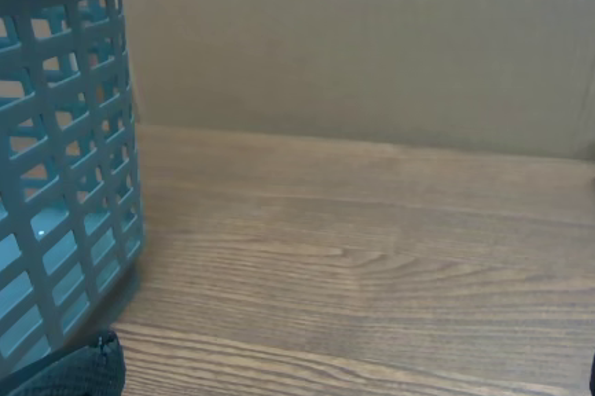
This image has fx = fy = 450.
Question: What's the depth of the basket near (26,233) in this frame? Report lengths in centimetres. Answer in JSON.
Answer: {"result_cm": 21.4}

Question: How far left/right must the TCP travel to sit in line with the basket? Report lengths in centimetres. Answer in JSON. Use signs: + is right.
Answer: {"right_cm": -15.6}

